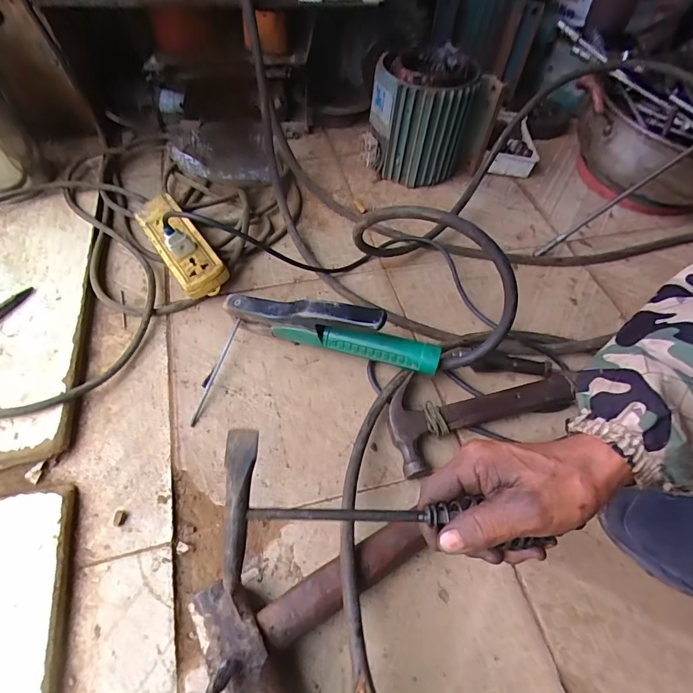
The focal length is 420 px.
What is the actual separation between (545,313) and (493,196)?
27.6 centimetres

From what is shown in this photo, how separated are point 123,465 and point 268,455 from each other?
148 mm

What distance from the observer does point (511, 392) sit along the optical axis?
0.47 meters

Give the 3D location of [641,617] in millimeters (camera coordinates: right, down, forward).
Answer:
(264, 243, 377)

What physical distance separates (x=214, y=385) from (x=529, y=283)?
45.3 centimetres

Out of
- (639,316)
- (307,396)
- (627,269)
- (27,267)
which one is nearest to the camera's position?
(639,316)

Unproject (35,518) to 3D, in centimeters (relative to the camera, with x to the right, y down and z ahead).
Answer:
(-28.8, 15.9, 39.1)

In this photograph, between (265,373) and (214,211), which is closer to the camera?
(265,373)

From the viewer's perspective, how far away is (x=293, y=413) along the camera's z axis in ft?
1.55

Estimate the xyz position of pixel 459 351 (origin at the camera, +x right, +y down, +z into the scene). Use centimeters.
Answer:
(13.8, 0.6, 51.5)

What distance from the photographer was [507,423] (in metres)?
0.48

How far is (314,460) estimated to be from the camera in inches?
17.54

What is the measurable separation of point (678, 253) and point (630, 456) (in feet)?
1.85

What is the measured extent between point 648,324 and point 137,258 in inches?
23.69

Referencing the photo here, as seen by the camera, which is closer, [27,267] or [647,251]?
[27,267]

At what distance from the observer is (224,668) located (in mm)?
296

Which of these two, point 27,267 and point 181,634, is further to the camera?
point 27,267

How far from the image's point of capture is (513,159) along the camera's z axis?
28.96 inches

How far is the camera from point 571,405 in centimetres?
49.4

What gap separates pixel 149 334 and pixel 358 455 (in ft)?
1.02

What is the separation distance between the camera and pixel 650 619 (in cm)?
37.7

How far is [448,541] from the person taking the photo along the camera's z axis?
10.90 inches

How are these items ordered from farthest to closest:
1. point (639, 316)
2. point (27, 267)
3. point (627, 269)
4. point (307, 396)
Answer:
point (627, 269)
point (27, 267)
point (307, 396)
point (639, 316)
